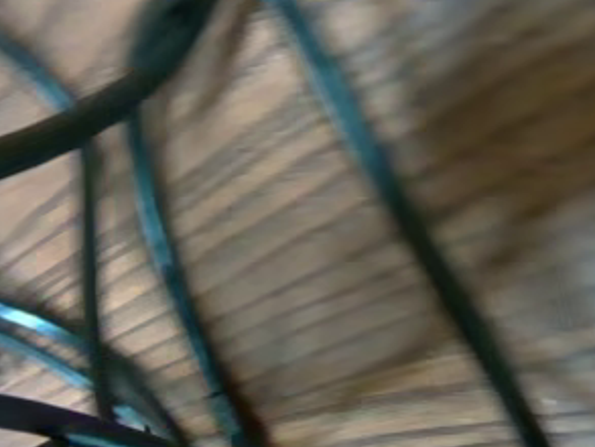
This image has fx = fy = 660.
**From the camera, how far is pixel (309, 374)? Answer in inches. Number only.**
5.8

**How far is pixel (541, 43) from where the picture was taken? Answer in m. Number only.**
0.103

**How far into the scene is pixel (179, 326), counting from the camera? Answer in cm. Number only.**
16.0

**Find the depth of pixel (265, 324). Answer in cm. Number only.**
14.9

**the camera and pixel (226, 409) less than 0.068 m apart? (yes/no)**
no

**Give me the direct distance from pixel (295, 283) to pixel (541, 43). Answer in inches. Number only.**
2.7

